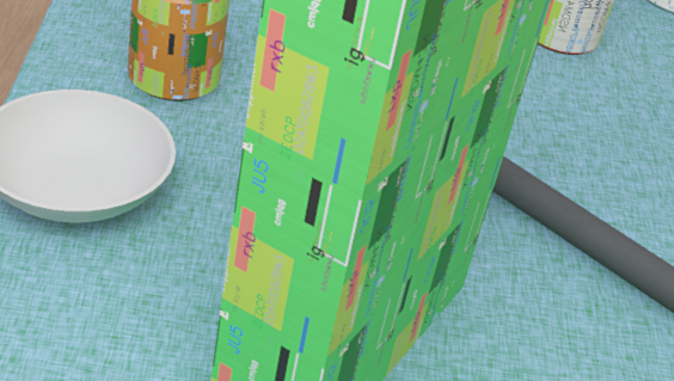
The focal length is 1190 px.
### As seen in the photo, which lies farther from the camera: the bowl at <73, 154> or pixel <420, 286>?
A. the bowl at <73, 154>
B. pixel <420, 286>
A. the bowl at <73, 154>

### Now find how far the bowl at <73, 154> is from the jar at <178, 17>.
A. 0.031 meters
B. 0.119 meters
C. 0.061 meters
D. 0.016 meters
B. 0.119 meters

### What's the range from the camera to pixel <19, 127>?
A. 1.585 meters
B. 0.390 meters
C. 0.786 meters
C. 0.786 meters

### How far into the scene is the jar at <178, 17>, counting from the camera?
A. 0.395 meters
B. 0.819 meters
B. 0.819 meters

